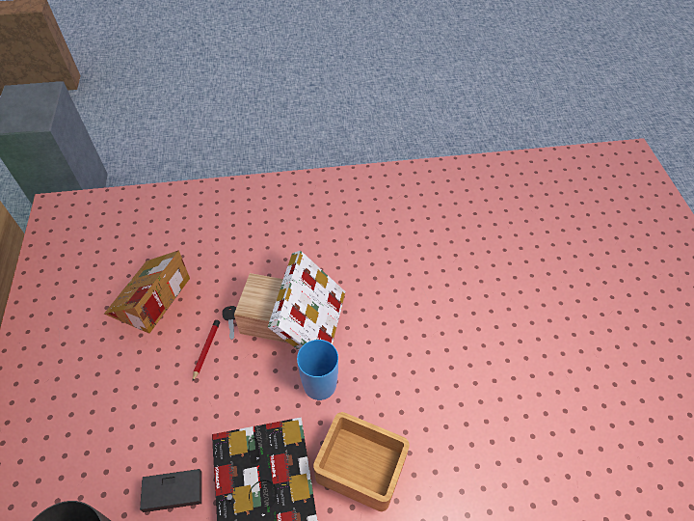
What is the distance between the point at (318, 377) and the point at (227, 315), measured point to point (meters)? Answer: roughly 0.217m
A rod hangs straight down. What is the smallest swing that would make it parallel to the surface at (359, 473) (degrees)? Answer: roughly 90 deg
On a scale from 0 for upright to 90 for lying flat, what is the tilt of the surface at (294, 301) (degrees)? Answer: roughly 37 deg
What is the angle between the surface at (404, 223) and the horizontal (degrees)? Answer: roughly 0 deg
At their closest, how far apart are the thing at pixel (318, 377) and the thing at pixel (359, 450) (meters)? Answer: roughly 0.040m
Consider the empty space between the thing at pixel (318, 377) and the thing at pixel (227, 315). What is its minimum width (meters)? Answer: roughly 0.126m
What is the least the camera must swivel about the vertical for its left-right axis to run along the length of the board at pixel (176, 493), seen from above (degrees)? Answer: roughly 8 deg
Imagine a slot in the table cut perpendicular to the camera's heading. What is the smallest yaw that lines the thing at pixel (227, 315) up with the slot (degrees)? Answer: roughly 80 deg
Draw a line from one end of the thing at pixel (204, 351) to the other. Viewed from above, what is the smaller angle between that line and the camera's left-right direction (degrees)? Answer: roughly 77 deg
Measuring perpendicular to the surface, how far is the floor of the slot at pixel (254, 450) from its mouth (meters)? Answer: roughly 0.006m
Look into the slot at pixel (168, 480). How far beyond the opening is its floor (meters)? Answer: roughly 0.004m
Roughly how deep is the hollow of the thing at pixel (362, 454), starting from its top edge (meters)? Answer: roughly 0.045m
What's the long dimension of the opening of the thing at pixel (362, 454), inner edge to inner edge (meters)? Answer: roughly 0.087m
